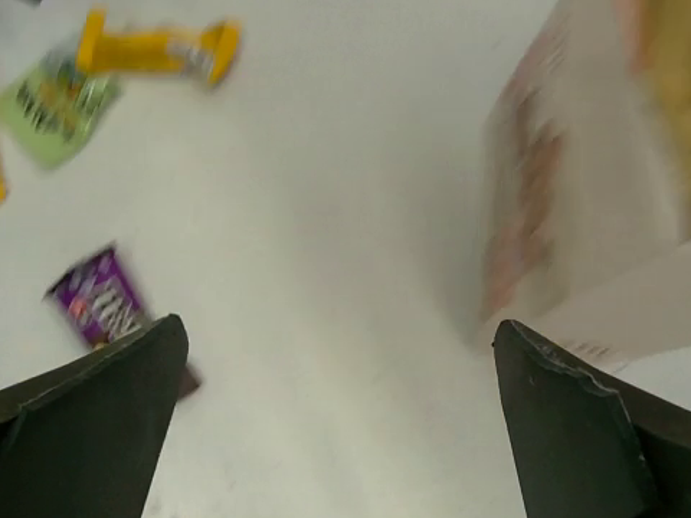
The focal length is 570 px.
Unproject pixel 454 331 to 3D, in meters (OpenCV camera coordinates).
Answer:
(0.088, 0.059, 0.452)

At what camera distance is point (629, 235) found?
0.23m

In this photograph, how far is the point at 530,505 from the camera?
119 millimetres

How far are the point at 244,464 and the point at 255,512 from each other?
0.116 feet

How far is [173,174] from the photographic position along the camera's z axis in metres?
0.48

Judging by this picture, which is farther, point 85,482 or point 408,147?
point 408,147

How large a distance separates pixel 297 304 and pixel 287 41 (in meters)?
0.25

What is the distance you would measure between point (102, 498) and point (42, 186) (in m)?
0.43

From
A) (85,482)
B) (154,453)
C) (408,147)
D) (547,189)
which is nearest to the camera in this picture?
(85,482)

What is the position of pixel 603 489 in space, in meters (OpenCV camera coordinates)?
(0.039, 0.035, 0.082)

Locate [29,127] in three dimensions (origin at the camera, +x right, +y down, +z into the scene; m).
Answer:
(-0.264, -0.110, 0.479)

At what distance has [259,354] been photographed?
43.8 centimetres

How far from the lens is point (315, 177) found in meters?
0.48

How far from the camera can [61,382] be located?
9.8 cm

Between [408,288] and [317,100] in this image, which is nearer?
[408,288]

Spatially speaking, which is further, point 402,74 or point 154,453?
point 402,74

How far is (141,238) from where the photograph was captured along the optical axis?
18.09 inches

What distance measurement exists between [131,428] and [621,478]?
0.09 meters

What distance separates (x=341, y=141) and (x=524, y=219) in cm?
20.6

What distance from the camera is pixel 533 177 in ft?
1.08

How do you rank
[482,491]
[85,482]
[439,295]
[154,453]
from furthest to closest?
[439,295] > [482,491] > [154,453] > [85,482]

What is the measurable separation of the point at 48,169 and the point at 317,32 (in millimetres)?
264

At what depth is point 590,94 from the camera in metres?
0.25
